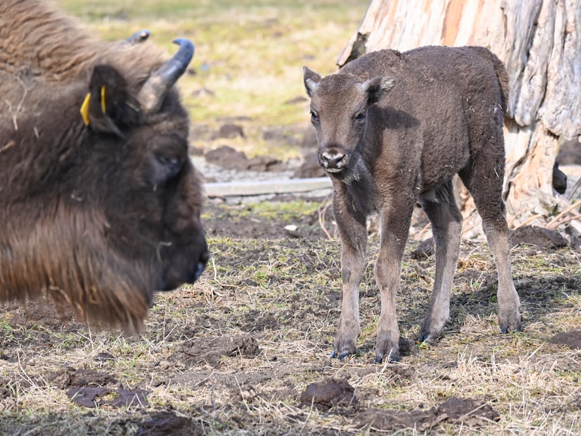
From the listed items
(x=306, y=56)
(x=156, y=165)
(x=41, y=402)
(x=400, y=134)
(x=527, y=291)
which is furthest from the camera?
(x=306, y=56)

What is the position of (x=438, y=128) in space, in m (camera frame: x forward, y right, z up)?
(13.89, 1.16, 0.70)

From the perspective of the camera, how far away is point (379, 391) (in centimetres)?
1162

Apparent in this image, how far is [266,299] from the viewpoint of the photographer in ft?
52.5

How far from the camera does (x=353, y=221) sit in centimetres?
1375

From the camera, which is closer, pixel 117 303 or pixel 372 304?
pixel 117 303

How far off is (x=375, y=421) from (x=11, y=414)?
89.6 inches

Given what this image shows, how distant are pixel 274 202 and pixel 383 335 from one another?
48.9 feet

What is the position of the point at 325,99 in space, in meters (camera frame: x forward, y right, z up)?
(12.86, 0.25, 0.86)

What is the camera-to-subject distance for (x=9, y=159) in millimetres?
8900

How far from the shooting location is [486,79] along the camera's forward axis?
14.8m

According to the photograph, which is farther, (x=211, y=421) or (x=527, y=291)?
(x=527, y=291)

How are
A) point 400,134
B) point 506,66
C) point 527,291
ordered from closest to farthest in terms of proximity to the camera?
point 400,134 → point 527,291 → point 506,66

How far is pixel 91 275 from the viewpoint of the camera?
30.6ft

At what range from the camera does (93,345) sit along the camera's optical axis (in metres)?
13.7

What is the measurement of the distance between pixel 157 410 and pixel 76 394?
703 millimetres

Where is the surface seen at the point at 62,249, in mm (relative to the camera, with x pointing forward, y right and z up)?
(9197, -1184, -163)

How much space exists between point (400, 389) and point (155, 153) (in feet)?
10.9

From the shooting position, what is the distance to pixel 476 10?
20.2m

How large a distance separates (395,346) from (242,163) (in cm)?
2080

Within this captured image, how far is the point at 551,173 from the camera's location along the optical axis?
70.0ft

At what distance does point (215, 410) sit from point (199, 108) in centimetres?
4054

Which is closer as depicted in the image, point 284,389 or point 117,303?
point 117,303
